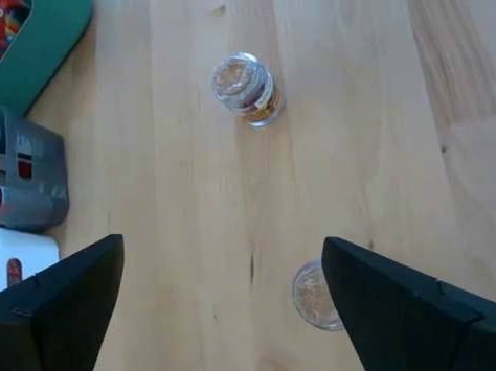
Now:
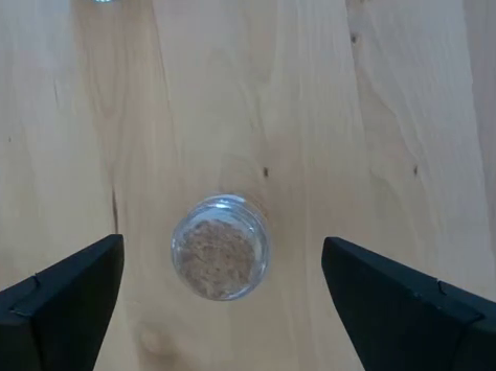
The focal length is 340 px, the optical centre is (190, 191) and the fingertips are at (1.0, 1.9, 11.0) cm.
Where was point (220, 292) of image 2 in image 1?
[325, 319]
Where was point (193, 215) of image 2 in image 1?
[309, 264]
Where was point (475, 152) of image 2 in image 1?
out of view
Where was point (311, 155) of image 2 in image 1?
[410, 235]
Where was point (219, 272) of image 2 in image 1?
[324, 304]
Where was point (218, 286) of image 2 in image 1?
[324, 315]
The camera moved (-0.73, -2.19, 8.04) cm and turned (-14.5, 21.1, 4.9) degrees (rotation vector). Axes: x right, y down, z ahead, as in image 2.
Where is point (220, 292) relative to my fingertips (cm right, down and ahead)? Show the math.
In image 1: (325, 319)
Lens distortion: small
With the camera's turn undone = (325, 319) rotated by (14.5, -21.1, -4.9) degrees = (195, 216)
Disparity in y = 216 - 292 = -76 px
Pixels from centre = 216 - 191 = 25 px
Depth = (focal length × move down - pixels from centre × move ahead) / disparity = (340 × (-2.19) - 25 × 8.04) / (-76) = (-744.6 - 201) / (-76) = -945.6 / (-76) = 12.4 cm
Right of the camera = (x - centre x) × depth / focal length = (220 - 190) × 12.4 / 340 = 1.1 cm
Down from the camera = (y - centre y) × depth / focal length = (292 - 191) × 12.4 / 340 = 3.7 cm
Offset = (right, down, depth) - fingertips = (1.1, 3.7, 12.4) - (1.0, 1.9, 11.0) = (0.1, 1.8, 1.4) cm
Is that point where the fingertips would close? no
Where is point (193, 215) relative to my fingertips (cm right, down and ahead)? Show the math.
In image 1: (309, 264)
Lens distortion: small
With the camera's turn undone = (309, 264) rotated by (14.5, -21.1, -4.9) degrees = (180, 170)
Disparity in y = 170 - 215 = -45 px
Pixels from centre = 170 - 191 = -21 px
Depth = (focal length × move down - pixels from centre × move ahead) / disparity = (340 × (-2.19) - (-21) × 8.04) / (-45) = (-744.6 - (-168.84)) / (-45) = -575.76 / (-45) = 12.8 cm
Right of the camera = (x - centre x) × depth / focal length = (193 - 190) × 12.8 / 340 = 0.1 cm
Down from the camera = (y - centre y) × depth / focal length = (215 - 191) × 12.8 / 340 = 0.9 cm
Offset = (right, down, depth) - fingertips = (0.1, 0.9, 12.8) - (1.0, 1.9, 11.0) = (-0.9, -1.0, 1.8) cm
Is that point where the fingertips would close? no
